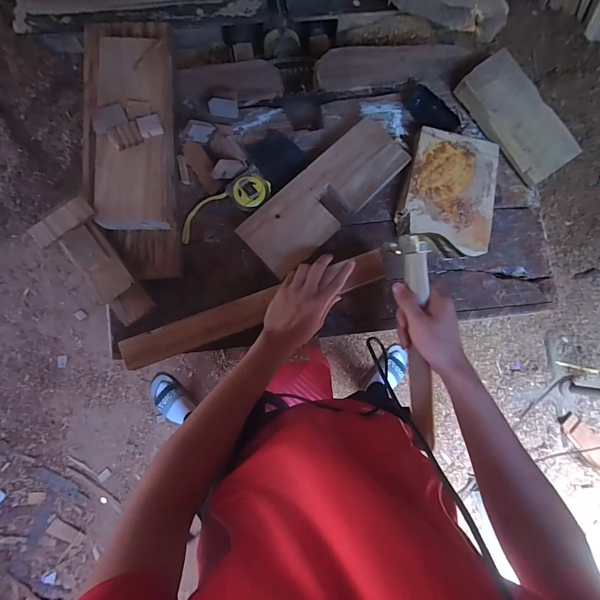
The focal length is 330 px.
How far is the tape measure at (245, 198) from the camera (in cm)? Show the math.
Edges: (181, 242), (270, 182)
Real size across the view: about 18.7 cm
Size in pixels = sqrt((270 - 181)^2 + (242 - 182)^2) = 107 px
Distance = focal length * real size / size in pixels = 330 * 18.7 / 107 = 57.7 cm
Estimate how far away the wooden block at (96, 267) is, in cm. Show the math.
Edges: (73, 229), (121, 294)
Real size across the view: about 11.7 cm
Size in pixels = sqrt((121 - 73)^2 + (294 - 229)^2) = 81 px
Distance = focal length * real size / size in pixels = 330 * 11.7 / 81 = 47.7 cm
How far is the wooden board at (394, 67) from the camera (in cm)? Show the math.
Edges: (313, 70), (476, 54)
Real size across the view: about 33.2 cm
Size in pixels = sqrt((476 - 313)^2 + (70 - 54)^2) = 164 px
Distance = focal length * real size / size in pixels = 330 * 33.2 / 164 = 66.8 cm
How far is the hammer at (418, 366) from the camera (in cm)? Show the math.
Edges: (397, 237), (432, 448)
Real size across the view: about 30.2 cm
Size in pixels = sqrt((432 - 397)^2 + (448 - 237)^2) = 214 px
Distance = focal length * real size / size in pixels = 330 * 30.2 / 214 = 46.6 cm
